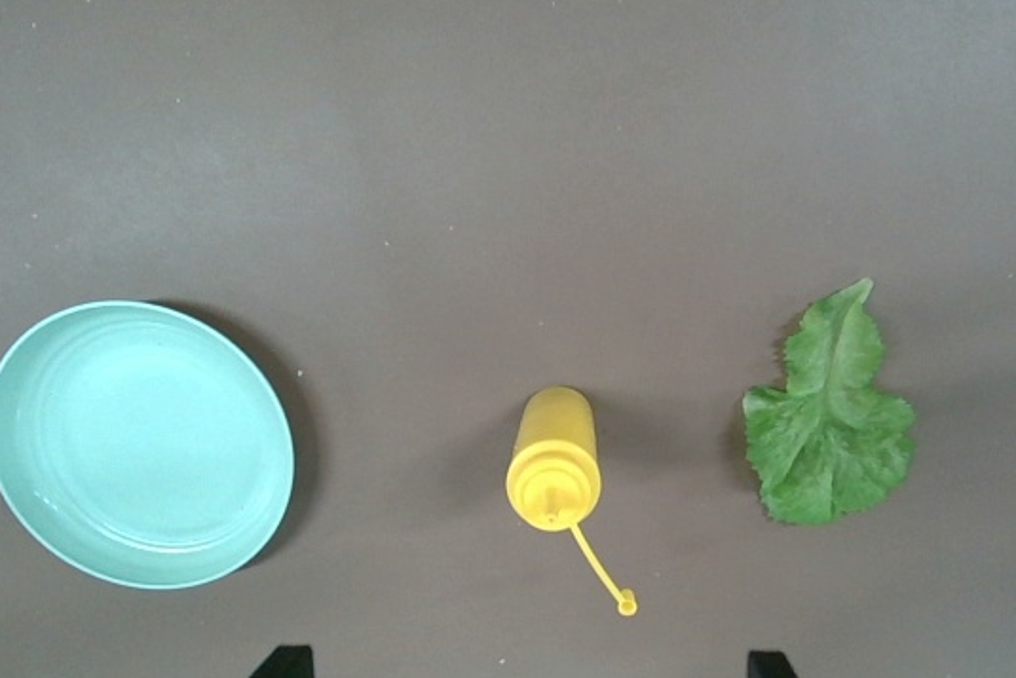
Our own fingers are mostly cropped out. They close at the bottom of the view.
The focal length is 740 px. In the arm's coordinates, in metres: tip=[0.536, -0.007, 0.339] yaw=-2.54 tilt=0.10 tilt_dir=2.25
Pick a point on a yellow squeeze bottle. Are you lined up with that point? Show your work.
Yellow squeeze bottle: at (553, 481)
Where the gripper would land: (560, 381)
Offset right in the image ≈ -0.001 m
Offset up in the image ≈ -0.020 m
Image right, in the arm's axes = (cos(yaw), sin(yaw)) = (cos(-2.54), sin(-2.54)) = (-0.824, -0.566)
Image up, in the arm's axes = (-sin(yaw), cos(yaw)) = (0.566, -0.824)
Move = offset right × image right + offset up × image up = -0.001 × (-0.824, -0.566) + (-0.020) × (0.566, -0.824) = (-0.010, 0.017) m
Target = tip + move = (0.536, -0.007) + (-0.010, 0.017) = (0.526, 0.010) m
Length of the move = √((-0.010)² + 0.017²) = 0.01972 m
Lined up (within 0.02 m)? 0.01972 < 0.02, so yes
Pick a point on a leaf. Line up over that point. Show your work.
Leaf: at (828, 443)
Where the gripper would land: (560, 381)
Offset right in the image ≈ 0.182 m
Offset up in the image ≈ -0.044 m
Image right, in the arm's axes = (cos(yaw), sin(yaw)) = (cos(-2.54), sin(-2.54)) = (-0.824, -0.566)
Image up, in the arm's axes = (-sin(yaw), cos(yaw)) = (0.566, -0.824)
Move = offset right × image right + offset up × image up = 0.182 × (-0.824, -0.566) + (-0.044) × (0.566, -0.824) = (-0.175, -0.067) m
Target = tip + move = (0.536, -0.007) + (-0.175, -0.067) = (0.361, -0.074) m
Length of the move = √((-0.175)² + (-0.067)²) = 0.187 m
Lined up already (within 0.02 m)? 0.187 ≥ 0.02, so no
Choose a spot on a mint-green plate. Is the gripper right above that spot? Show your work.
Mint-green plate: at (139, 449)
Where the gripper would land: (560, 381)
Offset right in the image ≈ -0.287 m
Offset up in the image ≈ -0.042 m
Image right, in the arm's axes = (cos(yaw), sin(yaw)) = (cos(-2.54), sin(-2.54)) = (-0.824, -0.566)
Image up, in the arm's axes = (-sin(yaw), cos(yaw)) = (0.566, -0.824)
Move = offset right × image right + offset up × image up = -0.287 × (-0.824, -0.566) + (-0.042) × (0.566, -0.824) = (0.213, 0.197) m
Target = tip + move = (0.536, -0.007) + (0.213, 0.197) = (0.749, 0.190) m
Length of the move = √(0.213² + 0.197²) = 0.290 m
Lined up (within 0.02 m)? 0.290 ≥ 0.02, so no
